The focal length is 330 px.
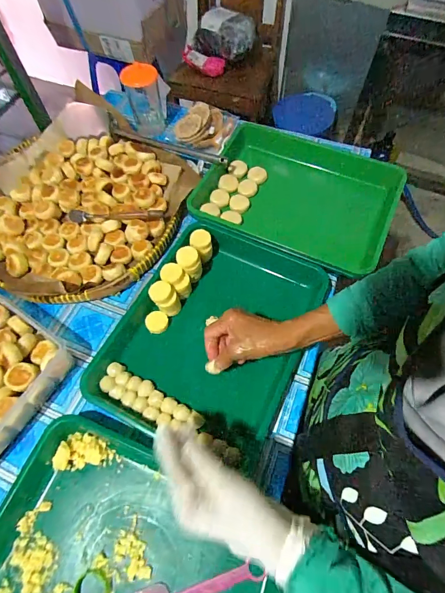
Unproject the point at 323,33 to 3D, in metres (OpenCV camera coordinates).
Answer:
(0.383, -1.000, 1.245)

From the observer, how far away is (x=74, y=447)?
1.508ft

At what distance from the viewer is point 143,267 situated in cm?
58.9

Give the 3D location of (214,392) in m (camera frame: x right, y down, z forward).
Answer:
(-0.013, 0.149, 0.506)

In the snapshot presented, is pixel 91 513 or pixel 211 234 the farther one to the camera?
pixel 211 234

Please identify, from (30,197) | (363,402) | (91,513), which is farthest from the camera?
(30,197)

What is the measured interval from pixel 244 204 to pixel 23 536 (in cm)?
61.5

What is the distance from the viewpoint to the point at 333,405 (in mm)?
359

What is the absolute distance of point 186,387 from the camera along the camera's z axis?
510mm

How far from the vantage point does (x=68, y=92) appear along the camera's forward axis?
6.869 ft

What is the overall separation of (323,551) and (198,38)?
1.712m

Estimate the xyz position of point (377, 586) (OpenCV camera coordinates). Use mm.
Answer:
(120, 224, 253)

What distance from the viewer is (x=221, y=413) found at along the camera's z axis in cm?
48.7

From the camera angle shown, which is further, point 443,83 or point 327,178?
point 443,83

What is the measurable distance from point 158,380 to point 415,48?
122.1cm

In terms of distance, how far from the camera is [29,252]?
1.956ft

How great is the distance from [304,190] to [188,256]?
1.133 feet

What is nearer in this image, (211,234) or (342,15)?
(211,234)

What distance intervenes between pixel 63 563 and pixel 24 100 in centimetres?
135.5

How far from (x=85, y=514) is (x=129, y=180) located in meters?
0.583

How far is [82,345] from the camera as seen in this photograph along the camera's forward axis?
1.790ft

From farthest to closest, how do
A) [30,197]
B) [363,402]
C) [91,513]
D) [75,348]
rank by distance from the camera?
[30,197] → [75,348] → [91,513] → [363,402]

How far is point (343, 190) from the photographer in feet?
2.292
